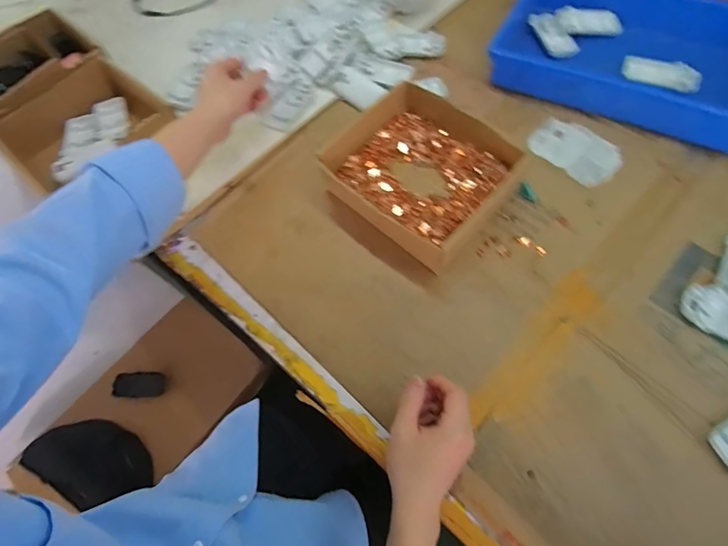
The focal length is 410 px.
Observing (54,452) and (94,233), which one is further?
(54,452)

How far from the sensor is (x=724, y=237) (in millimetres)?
478

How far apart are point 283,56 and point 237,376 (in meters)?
0.623

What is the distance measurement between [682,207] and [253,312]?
55.3cm

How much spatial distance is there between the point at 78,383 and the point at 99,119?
54.1 centimetres

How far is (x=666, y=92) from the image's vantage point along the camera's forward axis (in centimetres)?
53.9

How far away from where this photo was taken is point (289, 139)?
61.9cm

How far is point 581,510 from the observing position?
15.64 inches

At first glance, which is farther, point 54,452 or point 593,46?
point 54,452

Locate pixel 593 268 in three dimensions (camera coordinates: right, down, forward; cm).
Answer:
(27.4, -0.6, 49.0)

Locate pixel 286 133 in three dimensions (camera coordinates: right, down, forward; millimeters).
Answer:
(-117, -211, 620)

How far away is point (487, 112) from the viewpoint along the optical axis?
0.610 metres

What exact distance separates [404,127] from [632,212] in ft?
1.033

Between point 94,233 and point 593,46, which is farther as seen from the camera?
point 593,46

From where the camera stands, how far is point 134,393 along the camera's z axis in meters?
0.866

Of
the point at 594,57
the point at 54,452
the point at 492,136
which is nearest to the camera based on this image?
the point at 492,136

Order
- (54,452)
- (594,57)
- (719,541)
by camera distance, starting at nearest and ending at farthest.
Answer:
(719,541), (594,57), (54,452)

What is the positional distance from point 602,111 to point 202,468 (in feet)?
2.347

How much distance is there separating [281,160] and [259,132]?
2.04 inches

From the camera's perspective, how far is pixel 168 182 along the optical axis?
43.5 centimetres

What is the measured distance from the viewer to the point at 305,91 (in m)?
0.647

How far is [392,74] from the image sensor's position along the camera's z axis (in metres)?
0.635

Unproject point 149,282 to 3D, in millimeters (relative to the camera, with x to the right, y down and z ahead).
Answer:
(-448, 19, 857)
